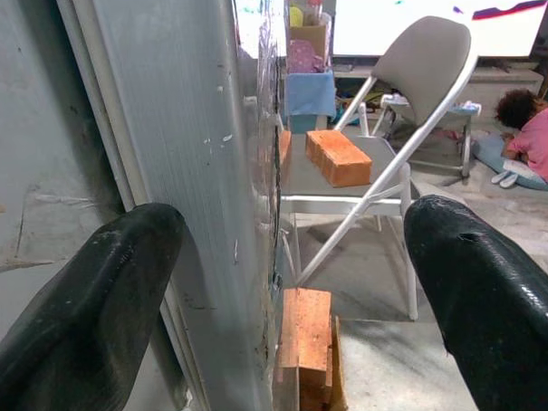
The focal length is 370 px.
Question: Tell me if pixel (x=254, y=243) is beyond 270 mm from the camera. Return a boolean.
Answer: false

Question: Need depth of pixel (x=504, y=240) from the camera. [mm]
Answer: 78 mm

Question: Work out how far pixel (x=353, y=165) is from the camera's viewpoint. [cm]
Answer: 86.9 cm

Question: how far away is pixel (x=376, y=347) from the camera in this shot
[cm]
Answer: 98.8 cm

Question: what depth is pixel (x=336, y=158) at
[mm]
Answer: 882 mm

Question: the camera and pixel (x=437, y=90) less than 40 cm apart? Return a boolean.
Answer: false

